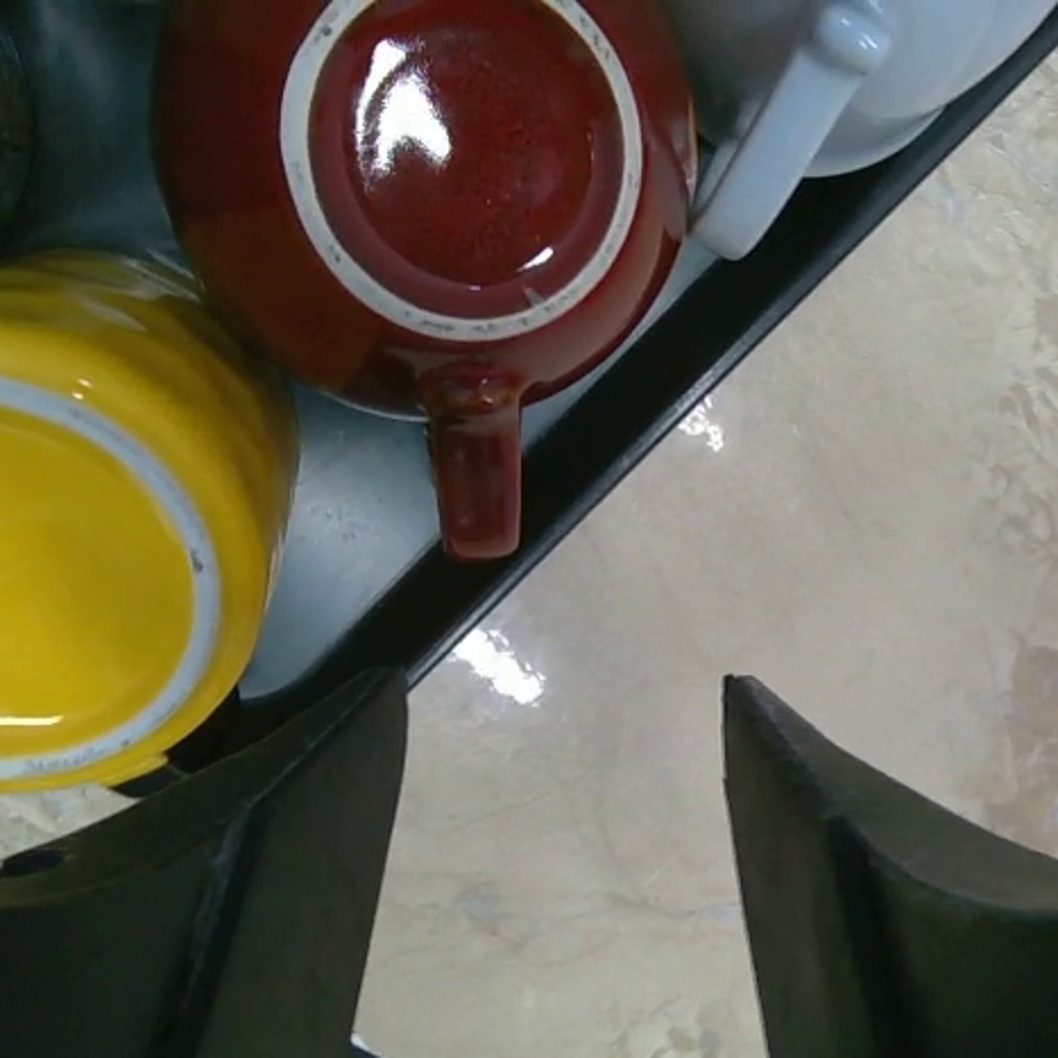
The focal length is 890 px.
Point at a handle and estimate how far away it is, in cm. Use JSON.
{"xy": [755, 175], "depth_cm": 16.8}
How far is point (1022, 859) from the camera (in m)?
0.077
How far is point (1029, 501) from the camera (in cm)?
29.5
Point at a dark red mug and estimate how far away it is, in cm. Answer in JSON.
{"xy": [427, 193], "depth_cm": 13.4}
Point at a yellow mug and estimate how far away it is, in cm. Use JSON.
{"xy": [84, 458], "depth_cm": 13.2}
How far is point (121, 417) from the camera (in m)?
0.132
